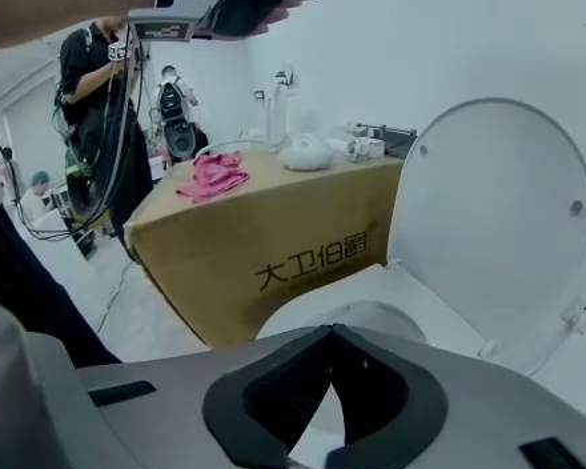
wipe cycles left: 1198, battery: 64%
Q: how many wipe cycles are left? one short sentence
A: There are 1198 wipe cycles left.
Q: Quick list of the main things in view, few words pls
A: toilet, cardboard box, cloth, people, gripper
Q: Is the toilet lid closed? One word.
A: No
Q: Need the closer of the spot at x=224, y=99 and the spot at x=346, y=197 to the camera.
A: spot at x=346, y=197
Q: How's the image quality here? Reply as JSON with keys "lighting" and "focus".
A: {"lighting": "bright, cool-toned", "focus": "slightly soft"}
